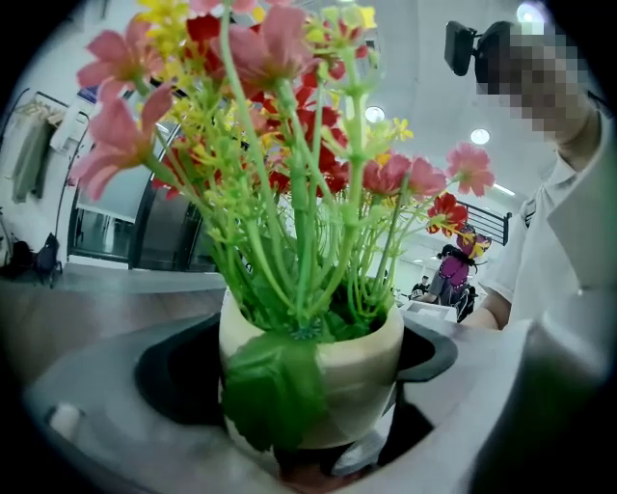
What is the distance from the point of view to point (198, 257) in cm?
217.3

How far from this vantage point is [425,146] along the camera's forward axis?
3025 millimetres

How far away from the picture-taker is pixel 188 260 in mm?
2041
